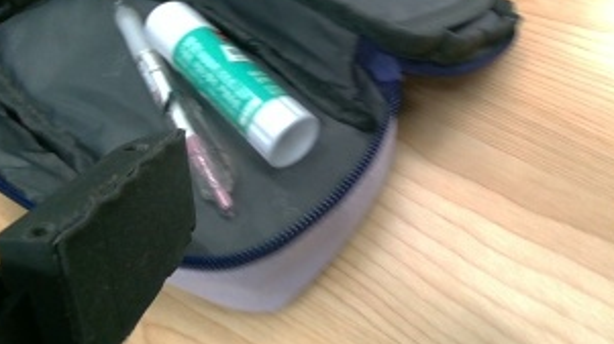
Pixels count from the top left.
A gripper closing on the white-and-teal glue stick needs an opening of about 2.2 cm.
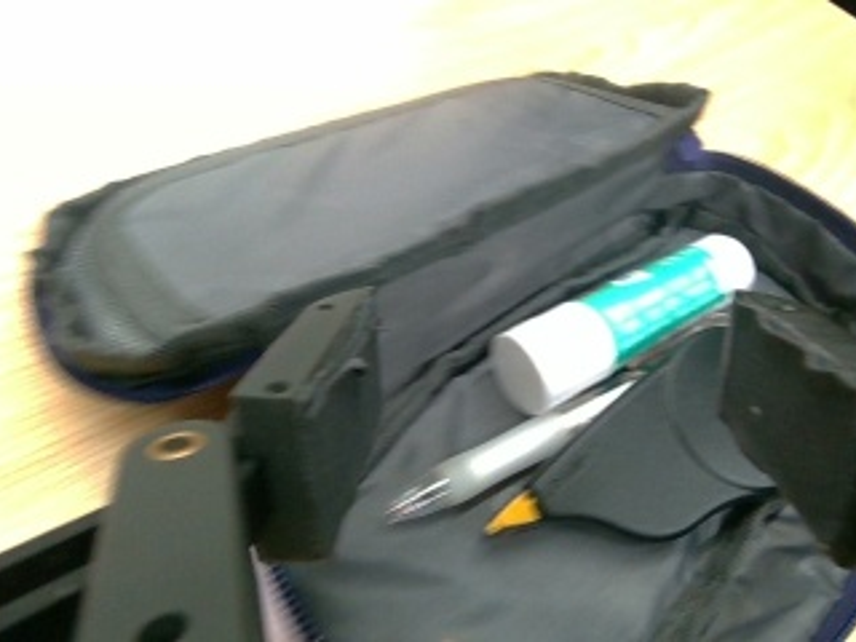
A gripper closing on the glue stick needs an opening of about 2.2 cm.
